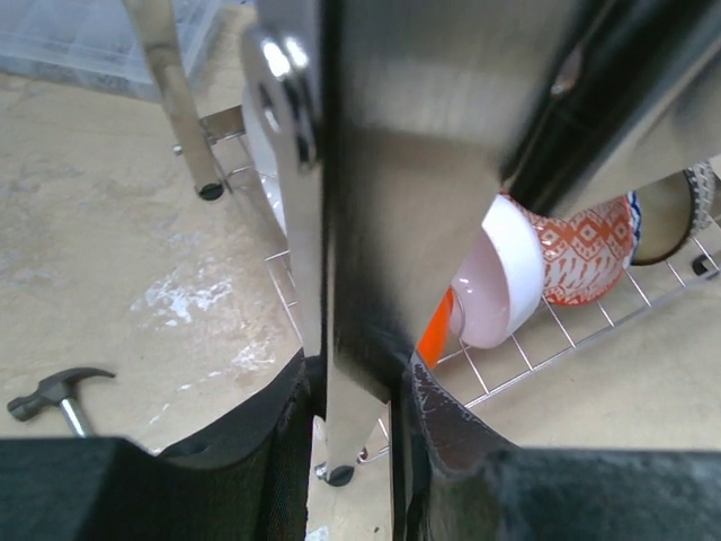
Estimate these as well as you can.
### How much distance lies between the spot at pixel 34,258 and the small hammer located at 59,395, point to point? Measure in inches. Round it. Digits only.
5

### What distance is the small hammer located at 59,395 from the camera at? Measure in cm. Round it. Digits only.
35

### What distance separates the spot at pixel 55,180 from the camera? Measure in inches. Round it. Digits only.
17

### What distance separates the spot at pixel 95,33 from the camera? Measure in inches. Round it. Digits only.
18

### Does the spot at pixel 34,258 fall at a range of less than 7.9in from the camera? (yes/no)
no

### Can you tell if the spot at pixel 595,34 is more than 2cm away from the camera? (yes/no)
yes

